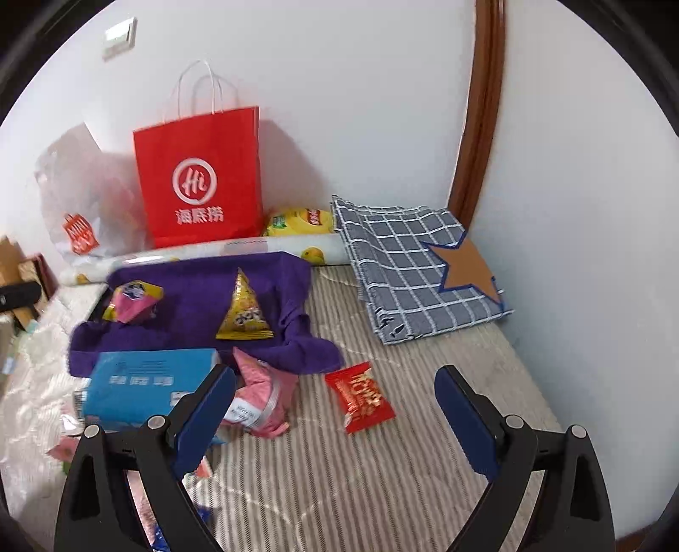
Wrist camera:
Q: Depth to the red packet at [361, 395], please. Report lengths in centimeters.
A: approximately 25.2 centimeters
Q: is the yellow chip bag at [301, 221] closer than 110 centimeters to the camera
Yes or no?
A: yes
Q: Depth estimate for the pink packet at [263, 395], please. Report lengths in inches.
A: approximately 8.4 inches
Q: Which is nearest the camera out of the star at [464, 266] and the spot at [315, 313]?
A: the spot at [315, 313]
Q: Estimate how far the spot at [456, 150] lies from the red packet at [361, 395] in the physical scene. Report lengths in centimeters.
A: approximately 57.8 centimeters
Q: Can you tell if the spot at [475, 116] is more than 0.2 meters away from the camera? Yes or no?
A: yes
